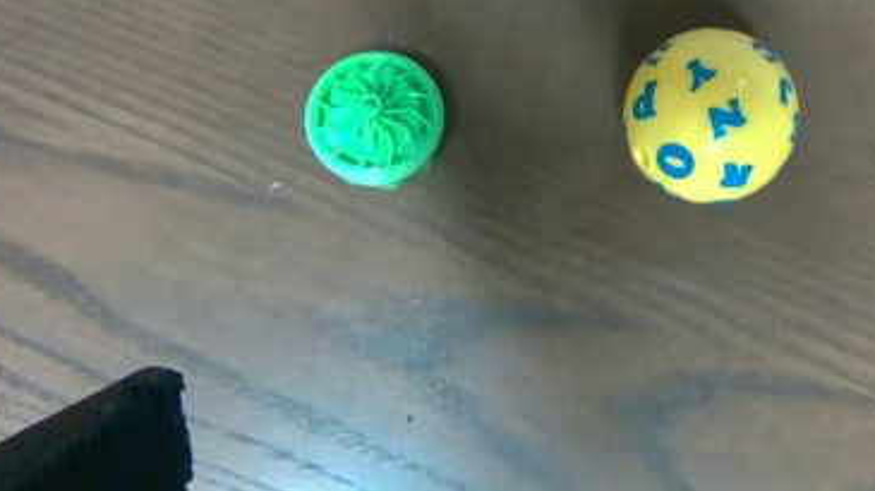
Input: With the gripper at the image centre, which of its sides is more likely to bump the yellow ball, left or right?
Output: right
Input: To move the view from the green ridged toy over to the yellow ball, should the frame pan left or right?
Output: right
